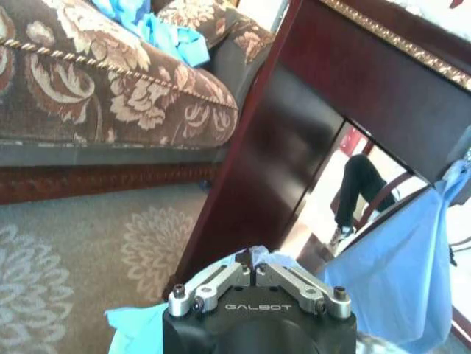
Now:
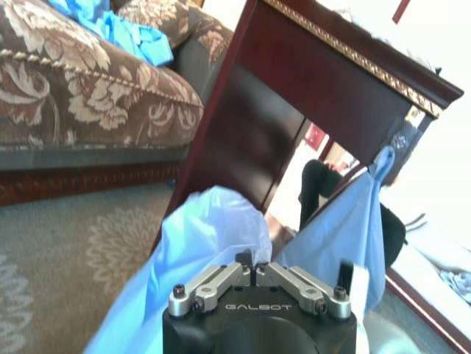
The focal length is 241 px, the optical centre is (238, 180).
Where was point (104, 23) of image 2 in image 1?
[145, 25]
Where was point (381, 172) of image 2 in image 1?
[451, 191]
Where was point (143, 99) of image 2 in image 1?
[180, 99]
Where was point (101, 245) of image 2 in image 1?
[136, 243]
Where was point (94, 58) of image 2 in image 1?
[136, 59]
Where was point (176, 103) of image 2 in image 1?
[212, 104]
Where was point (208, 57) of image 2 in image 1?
[244, 58]
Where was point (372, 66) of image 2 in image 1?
[444, 65]
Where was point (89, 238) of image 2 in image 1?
[124, 235]
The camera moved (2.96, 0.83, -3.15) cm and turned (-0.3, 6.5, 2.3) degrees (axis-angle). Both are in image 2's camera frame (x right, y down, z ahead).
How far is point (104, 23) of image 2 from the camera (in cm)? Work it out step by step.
Same point in image 1: (145, 25)
Lens distortion: small, but non-square pixels can throw off triangulation
Depth by eye ≈ 93.3 cm
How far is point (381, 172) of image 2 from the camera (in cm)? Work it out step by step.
Same point in image 1: (451, 191)
Lens distortion: small
Corrected for the turn = (451, 191) rotated by (0.3, -6.5, -2.3) degrees = (407, 182)
Disparity in x = 407 - 381 = 26 px
Pixels from centre = 407 - 238 = 169 px
Depth = (focal length × move right - pixels from centre × move ahead) / disparity = (241 × 2.96 - 169 × (-3.15)) / 26 = (713.36 - (-532.35)) / 26 = 1245.71 / 26 = 47.9 cm
